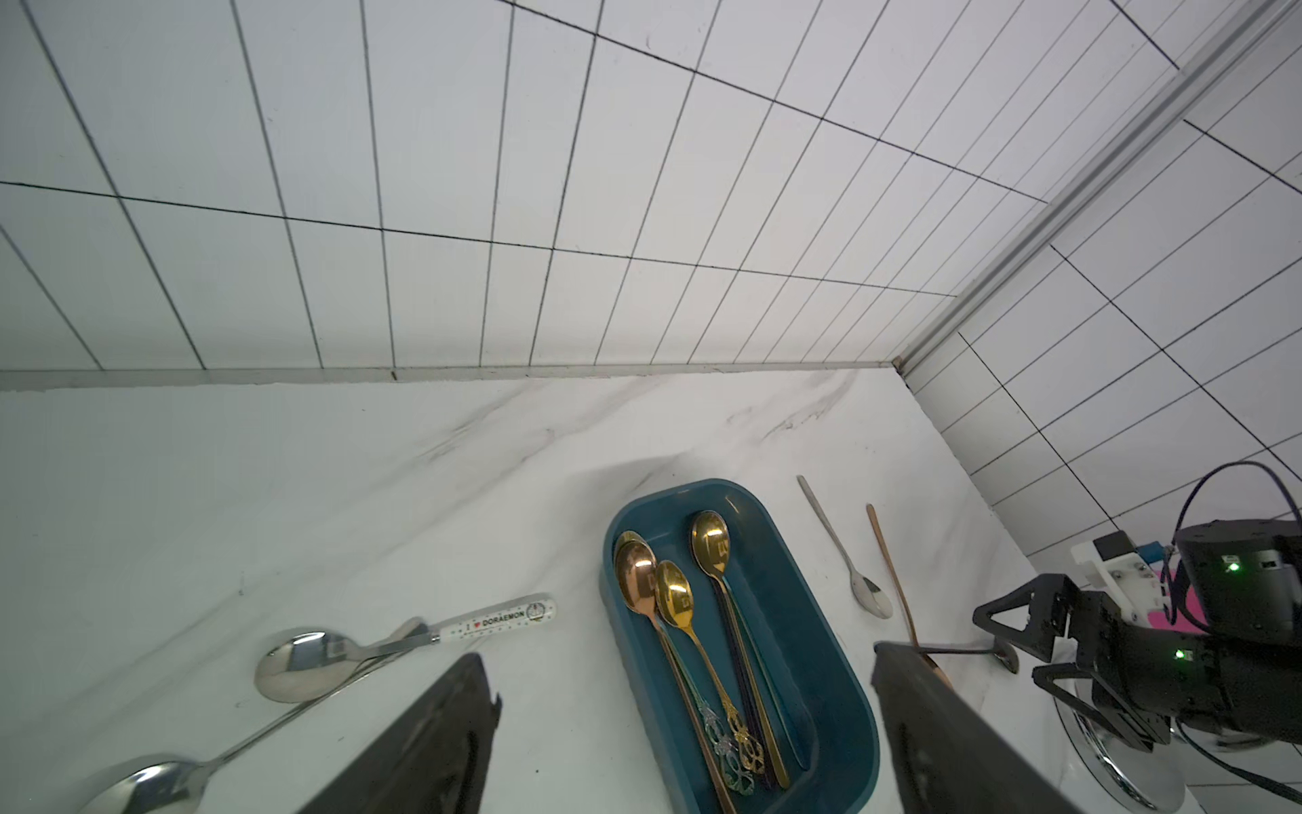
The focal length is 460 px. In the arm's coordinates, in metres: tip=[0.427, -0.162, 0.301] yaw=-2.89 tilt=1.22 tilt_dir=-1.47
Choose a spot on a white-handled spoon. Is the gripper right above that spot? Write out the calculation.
White-handled spoon: pixel (493, 618)
Spot straight below the gripper: (501, 784)
Error right in the image ≈ -0.028 m
Error up in the image ≈ 0.091 m
Image right, in the arm's axes = (cos(yaw), sin(yaw)) = (cos(-2.89), sin(-2.89)) = (-0.969, -0.249)
Image up, in the arm's axes = (-sin(yaw), cos(yaw)) = (0.249, -0.969)
Move = error right × image right + error up × image up = -0.028 × (-0.969, -0.249) + 0.091 × (0.249, -0.969) = (0.050, -0.081) m
New position = tip + move = (0.427, -0.162) + (0.050, -0.081) = (0.477, -0.243) m
Length of the move = √(0.050² + (-0.081)²) = 0.095 m
Lined up (within 0.02 m)? 0.095 ≥ 0.02, so no
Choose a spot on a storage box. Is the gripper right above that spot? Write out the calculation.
Storage box: pixel (824, 638)
Spot straight below the gripper: (501, 784)
Error right in the image ≈ 0.225 m
Error up in the image ≈ 0.091 m
Image right, in the arm's axes = (cos(yaw), sin(yaw)) = (cos(-2.89), sin(-2.89)) = (-0.969, -0.249)
Image up, in the arm's axes = (-sin(yaw), cos(yaw)) = (0.249, -0.969)
Move = error right × image right + error up × image up = 0.225 × (-0.969, -0.249) + 0.091 × (0.249, -0.969) = (-0.195, -0.144) m
New position = tip + move = (0.427, -0.162) + (-0.195, -0.144) = (0.232, -0.306) m
Length of the move = √((-0.195)² + (-0.144)²) = 0.242 m
Lined up (within 0.02 m)? 0.242 ≥ 0.02, so no
